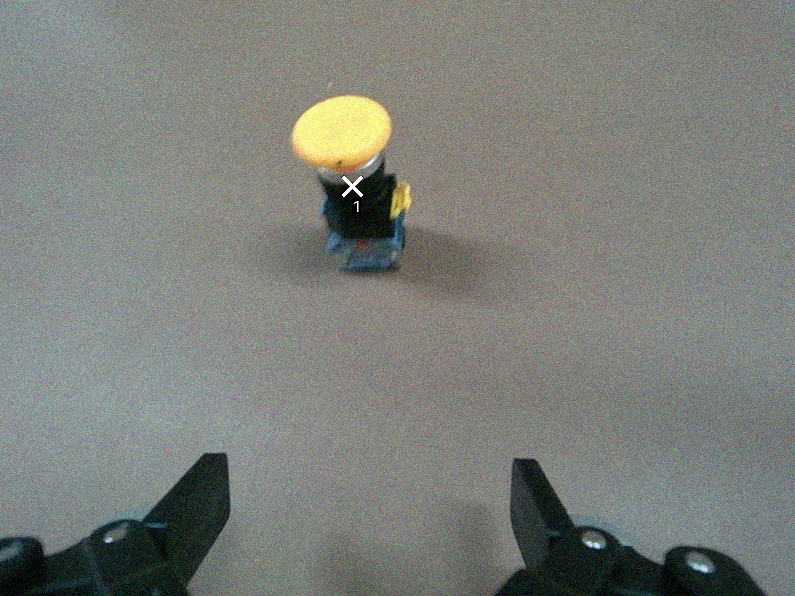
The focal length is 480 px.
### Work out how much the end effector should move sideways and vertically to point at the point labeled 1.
left 0.9 centimeters, up 10.6 centimeters

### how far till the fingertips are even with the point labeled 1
3.6 centimeters

